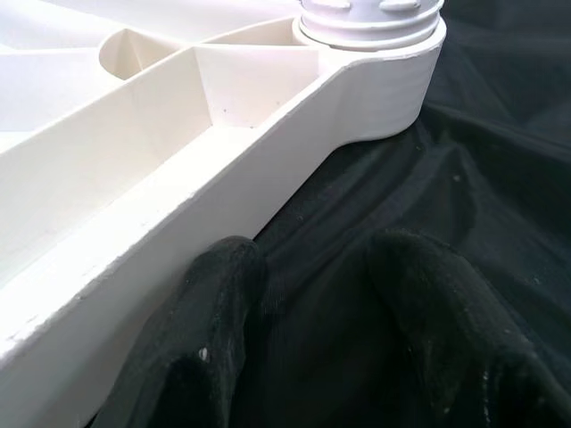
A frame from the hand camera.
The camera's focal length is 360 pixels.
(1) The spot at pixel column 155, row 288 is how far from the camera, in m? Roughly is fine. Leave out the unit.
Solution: 0.07
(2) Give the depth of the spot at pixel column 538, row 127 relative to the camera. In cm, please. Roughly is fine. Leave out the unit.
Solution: 15
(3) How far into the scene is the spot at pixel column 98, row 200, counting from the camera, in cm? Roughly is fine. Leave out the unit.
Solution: 13
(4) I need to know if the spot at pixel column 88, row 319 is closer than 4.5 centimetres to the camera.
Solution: no
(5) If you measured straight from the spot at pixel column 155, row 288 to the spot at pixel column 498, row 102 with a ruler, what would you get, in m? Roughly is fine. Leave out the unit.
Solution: 0.17
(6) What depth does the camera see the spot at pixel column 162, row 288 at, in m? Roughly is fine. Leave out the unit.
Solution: 0.08
